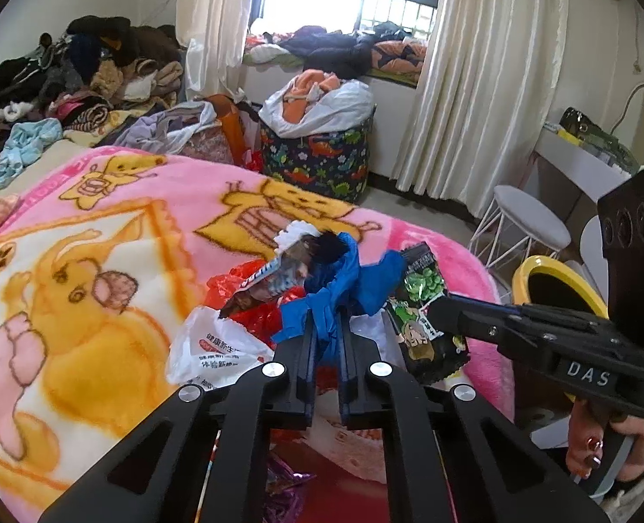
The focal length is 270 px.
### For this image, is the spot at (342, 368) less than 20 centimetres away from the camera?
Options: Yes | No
Yes

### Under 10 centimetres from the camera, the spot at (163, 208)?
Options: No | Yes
No

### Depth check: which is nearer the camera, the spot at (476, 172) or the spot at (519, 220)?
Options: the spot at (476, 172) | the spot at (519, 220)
the spot at (519, 220)

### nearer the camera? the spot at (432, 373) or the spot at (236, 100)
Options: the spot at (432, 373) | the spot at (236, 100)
the spot at (432, 373)

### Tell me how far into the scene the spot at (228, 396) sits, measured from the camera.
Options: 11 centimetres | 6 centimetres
6 centimetres

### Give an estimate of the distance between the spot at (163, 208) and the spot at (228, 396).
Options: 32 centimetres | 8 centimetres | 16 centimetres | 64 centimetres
32 centimetres

